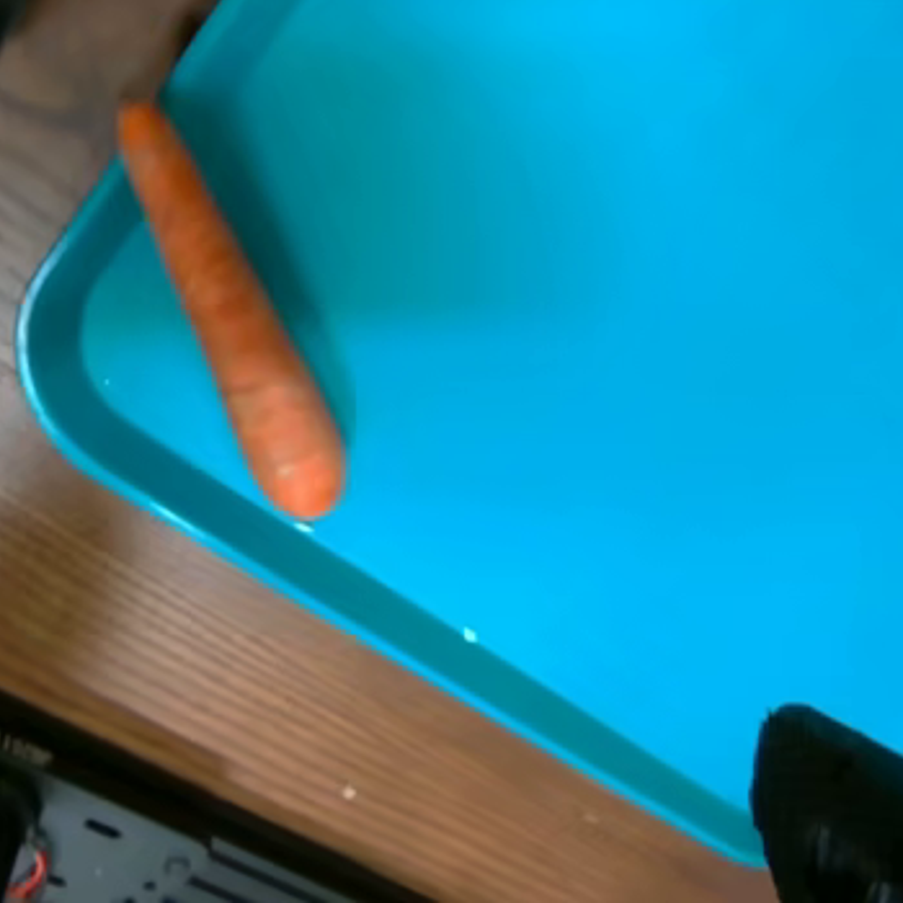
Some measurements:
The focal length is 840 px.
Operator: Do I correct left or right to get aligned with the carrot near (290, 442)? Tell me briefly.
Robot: Confirmed: left.
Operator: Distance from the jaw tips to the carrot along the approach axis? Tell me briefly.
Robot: About 14.0 centimetres along the axis.
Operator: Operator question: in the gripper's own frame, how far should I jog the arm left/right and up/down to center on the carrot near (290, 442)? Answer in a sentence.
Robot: You'd move 1.8 centimetres left and 3.1 centimetres down.
